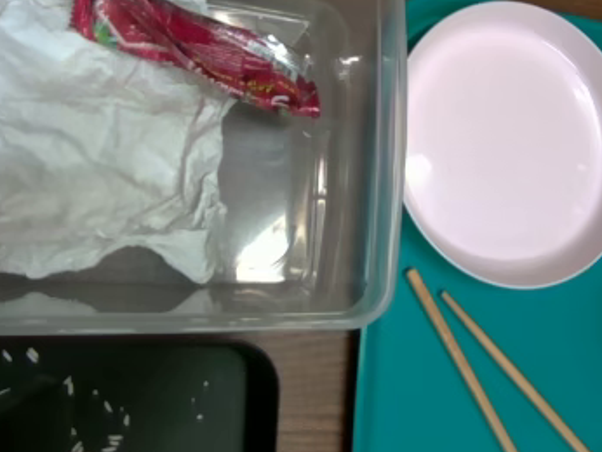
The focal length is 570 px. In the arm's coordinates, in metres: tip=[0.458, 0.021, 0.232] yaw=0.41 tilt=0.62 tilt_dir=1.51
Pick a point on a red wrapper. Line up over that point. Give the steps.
Red wrapper: pixel (124, 16)
Going straight down, the gripper lands at: (215, 309)
Gap right in the picture ~ -0.050 m
Gap up in the picture ~ 0.146 m
Picture right, in the arm's axes = (cos(yaw), sin(yaw)) = (cos(0.41), sin(0.41)) = (0.917, 0.399)
Picture up, in the arm's axes = (-sin(yaw), cos(yaw)) = (-0.399, 0.917)
Move = gap right * picture right + gap up * picture up = -0.050 * (0.917, 0.399) + 0.146 * (-0.399, 0.917) = (-0.104, 0.114) m
Target = tip + move = (0.458, 0.021) + (-0.104, 0.114) = (0.354, 0.135) m
Distance to move = sqrt((-0.104)**2 + 0.114**2) = 0.154 m
Lined up before moving (within 0.02 m)? 0.154 >= 0.02, so no
